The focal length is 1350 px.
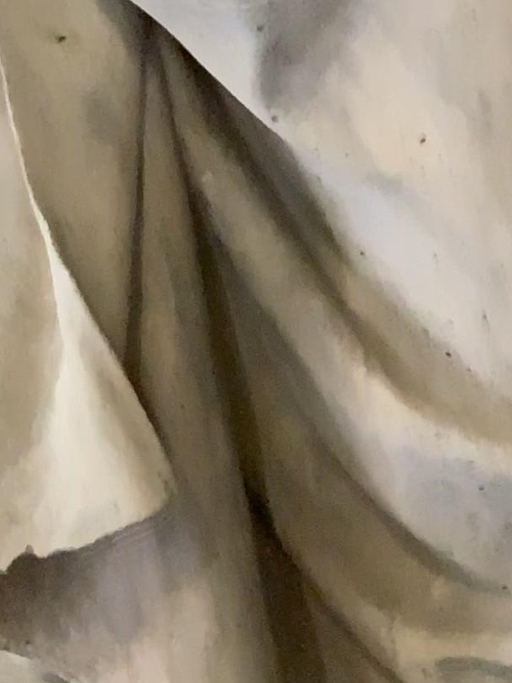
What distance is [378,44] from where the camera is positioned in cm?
106

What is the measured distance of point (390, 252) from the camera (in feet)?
3.86

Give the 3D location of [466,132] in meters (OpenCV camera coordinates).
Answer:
(0.17, -0.17, 1.06)

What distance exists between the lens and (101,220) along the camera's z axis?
1218mm

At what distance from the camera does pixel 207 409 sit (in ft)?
4.14

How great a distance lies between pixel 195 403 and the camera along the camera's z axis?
1244 mm

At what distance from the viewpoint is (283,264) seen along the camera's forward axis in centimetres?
123

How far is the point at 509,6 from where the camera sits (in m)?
1.00

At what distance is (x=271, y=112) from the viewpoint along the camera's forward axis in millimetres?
1146

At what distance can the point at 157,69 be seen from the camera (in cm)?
127
